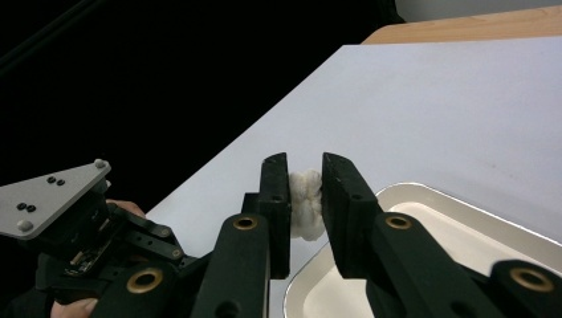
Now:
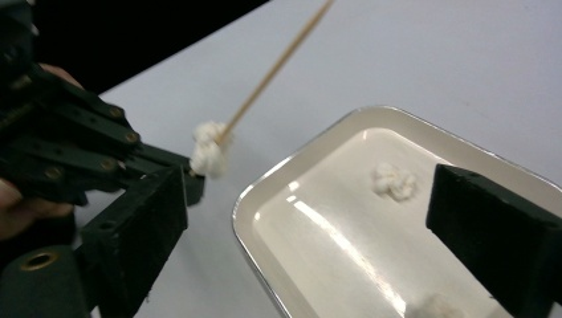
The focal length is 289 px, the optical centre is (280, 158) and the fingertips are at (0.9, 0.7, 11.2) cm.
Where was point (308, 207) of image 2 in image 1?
[349, 292]
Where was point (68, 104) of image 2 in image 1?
[133, 232]
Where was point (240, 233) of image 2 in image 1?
out of view
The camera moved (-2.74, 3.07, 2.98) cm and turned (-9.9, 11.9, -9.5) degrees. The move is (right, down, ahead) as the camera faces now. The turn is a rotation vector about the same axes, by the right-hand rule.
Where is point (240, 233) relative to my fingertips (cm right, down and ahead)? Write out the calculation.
Same point in image 1: out of view, so can't triangulate
Estimated depth ≈ 19.0 cm
Right of the camera = (x − centre x) × depth ÷ focal length = (240 − 280) × 19.0 ÷ 289 = -2.6 cm
Down from the camera = (y − centre y) × depth ÷ focal length = (233 − 158) × 19.0 ÷ 289 = 4.9 cm
From the fingertips = (right, down, depth) − fingertips = (-2.6, 4.9, 19.0) − (0.9, 0.7, 11.2) = (-3.5, 4.2, 7.8) cm
Is that point where the fingertips would close? no
